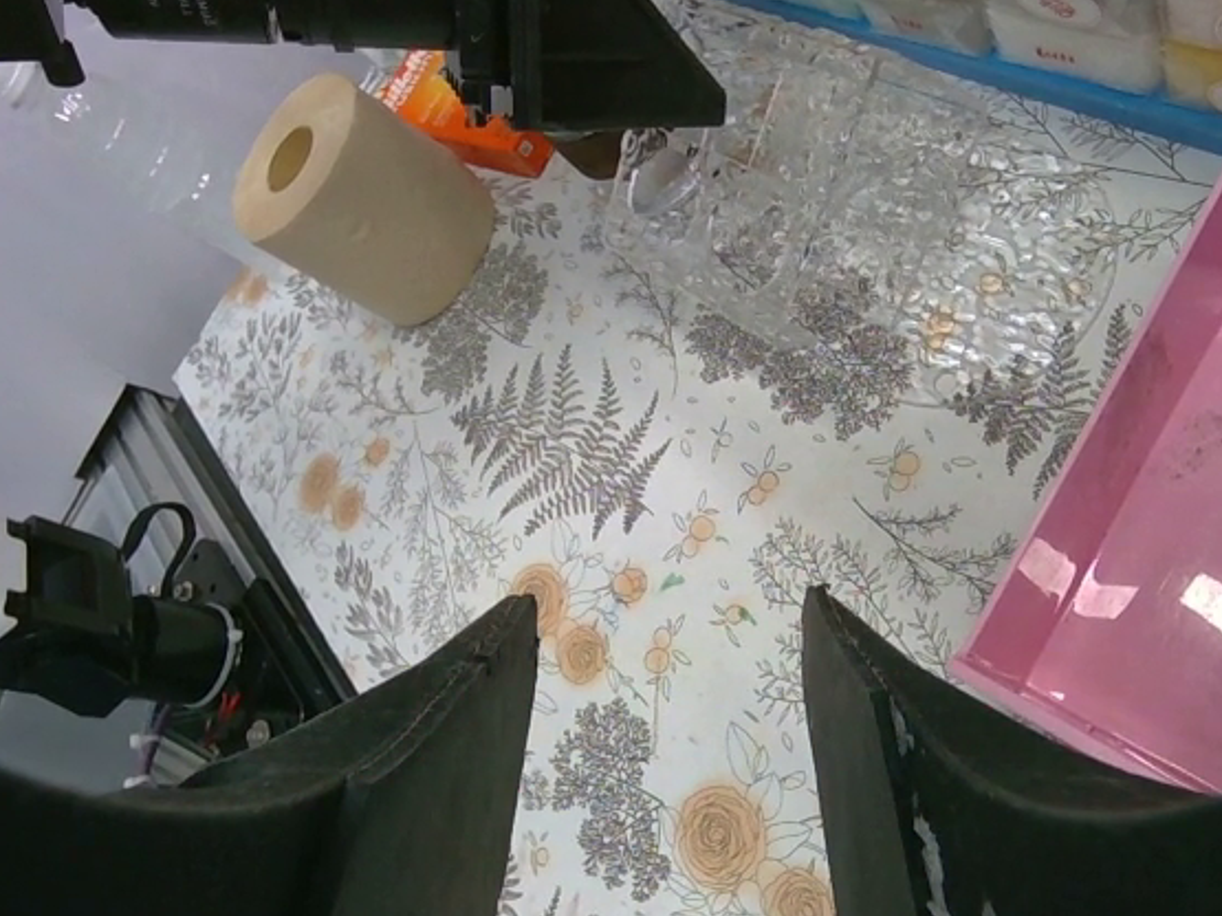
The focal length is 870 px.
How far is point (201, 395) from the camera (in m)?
0.680
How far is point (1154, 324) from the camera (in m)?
0.241
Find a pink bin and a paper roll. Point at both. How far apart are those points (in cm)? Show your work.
Pink bin: at (1192, 571), depth: about 27.4 cm
Paper roll: at (346, 190), depth: about 45.1 cm
Difference across the image: about 38.6 cm
Depth difference = 45.1 - 27.4 = 17.7 cm
Straight-line distance = sqrt(difference across the image^2 + depth difference^2) = sqrt(38.6^2 + 17.7^2) = 42.5 cm
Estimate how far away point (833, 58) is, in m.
0.419
